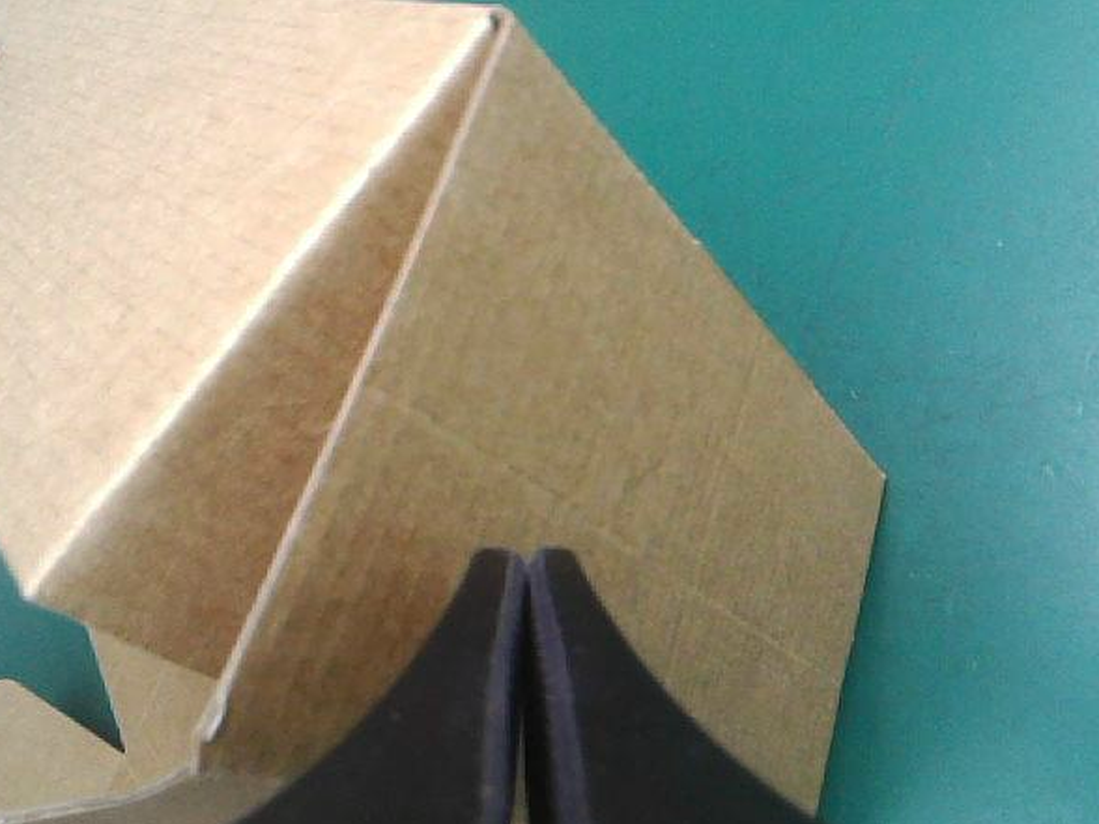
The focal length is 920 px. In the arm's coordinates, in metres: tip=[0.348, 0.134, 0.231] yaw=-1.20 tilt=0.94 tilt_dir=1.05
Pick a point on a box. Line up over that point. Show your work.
Box: at (331, 305)
Going straight down, the gripper lands at: (915, 654)
Error right in the image ≈ -0.003 m
Error up in the image ≈ 0.034 m
Image right, in the arm's axes = (cos(yaw), sin(yaw)) = (cos(-1.20), sin(-1.20)) = (0.362, -0.932)
Image up, in the arm's axes = (-sin(yaw), cos(yaw)) = (0.932, 0.362)
Move = error right × image right + error up × image up = -0.003 × (0.362, -0.932) + 0.034 × (0.932, 0.362) = (0.031, 0.015) m
Target = tip + move = (0.348, 0.134) + (0.031, 0.015) = (0.379, 0.149) m
Length of the move = √(0.031² + 0.015²) = 0.034 m
Already lined up (within 0.02 m)? 0.034 ≥ 0.02, so no
